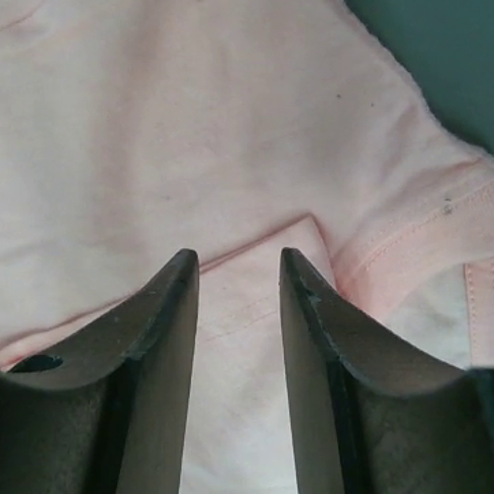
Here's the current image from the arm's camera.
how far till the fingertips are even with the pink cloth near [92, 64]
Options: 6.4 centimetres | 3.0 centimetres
6.4 centimetres
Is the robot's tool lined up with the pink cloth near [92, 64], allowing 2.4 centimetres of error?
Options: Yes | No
No
